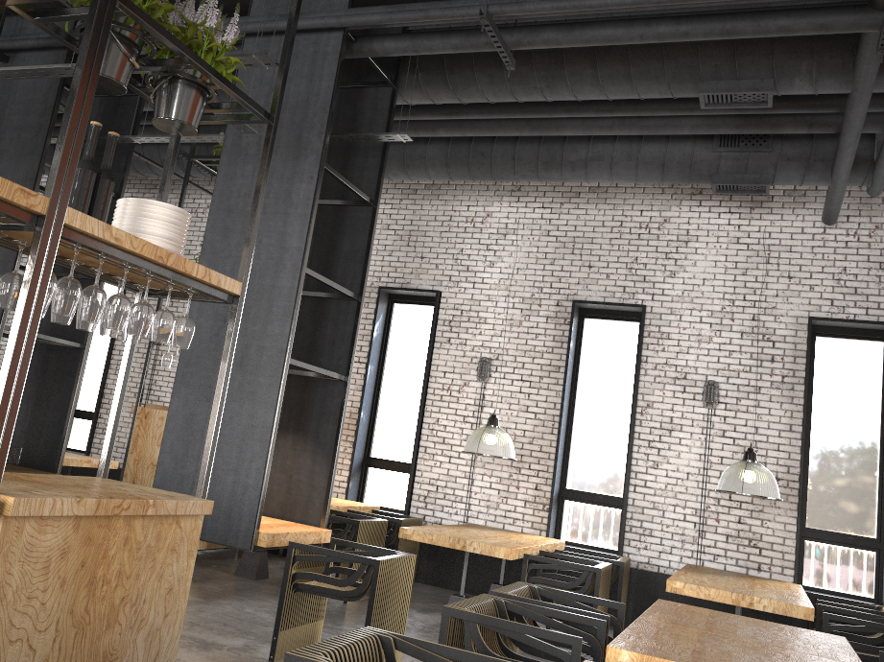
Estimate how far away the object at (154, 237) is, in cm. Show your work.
Opposite edges: (127, 231), (187, 231)
True span ≈ 27.0 cm
Span in the image = 187 - 127 = 60 px
Focal length ≈ 850 px
Depth = focal length × true span / span in the image = 850 × 27.0 / 60 = 382.5 cm
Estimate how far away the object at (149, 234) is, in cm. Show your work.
Opposite edges: (112, 226), (188, 226)
True span ≈ 34.2 cm
Span in the image = 188 - 112 = 76 px
Depth = focal length × true span / span in the image = 850 × 34.2 / 76 = 382.5 cm
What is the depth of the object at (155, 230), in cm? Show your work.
Opposite edges: (112, 225), (188, 225)
True span ≈ 34.4 cm
Span in the image = 188 - 112 = 76 px
Depth = focal length × true span / span in the image = 850 × 34.4 / 76 = 384.7 cm
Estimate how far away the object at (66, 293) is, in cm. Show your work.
Opposite edges: (76, 253), (56, 323)
True span ≈ 30.7 cm
Span in the image = √((76 - 56)² + (323 - 253)²) = 73 px
Depth = focal length × true span / span in the image = 850 × 30.7 / 73 = 357.5 cm
